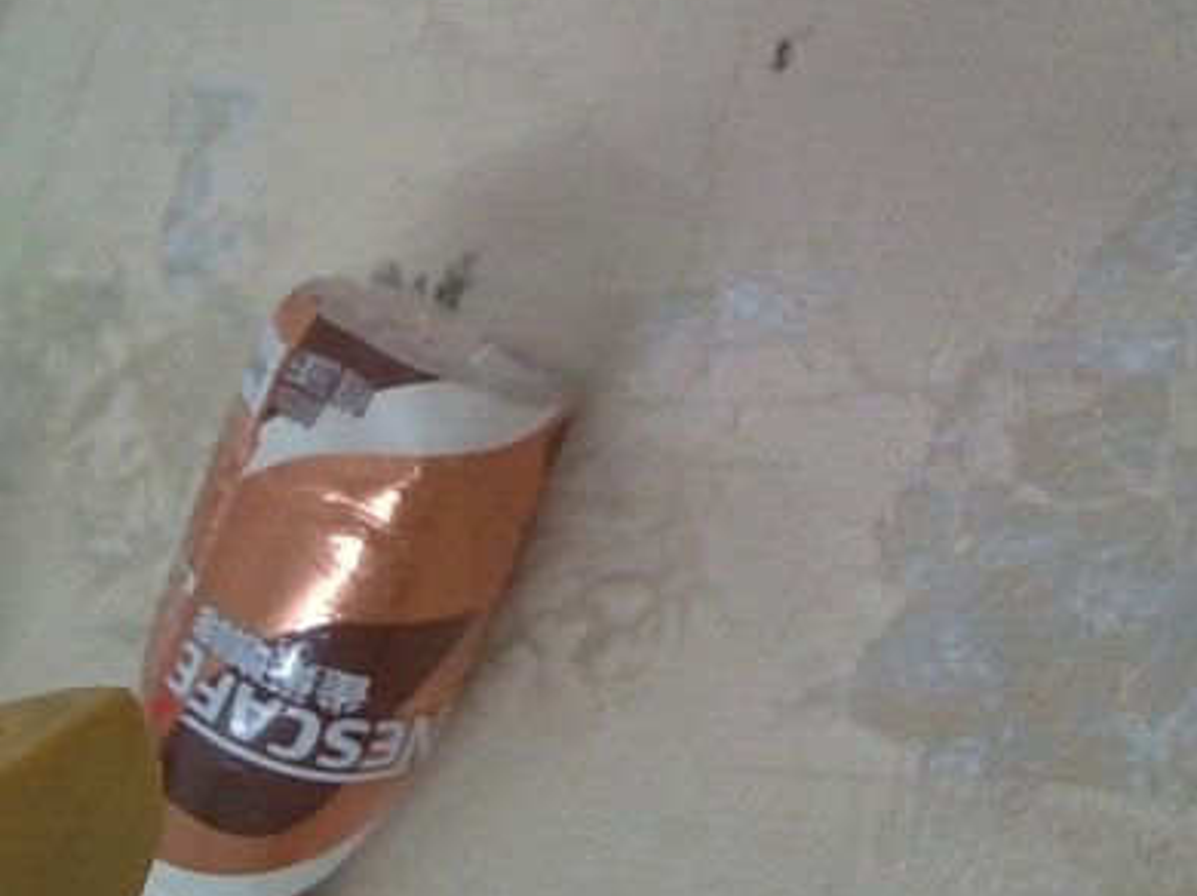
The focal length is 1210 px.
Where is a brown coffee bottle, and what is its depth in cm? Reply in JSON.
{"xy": [345, 645], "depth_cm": 20.2}
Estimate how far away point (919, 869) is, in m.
0.209
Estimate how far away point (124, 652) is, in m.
0.287
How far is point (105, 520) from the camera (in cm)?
30.0
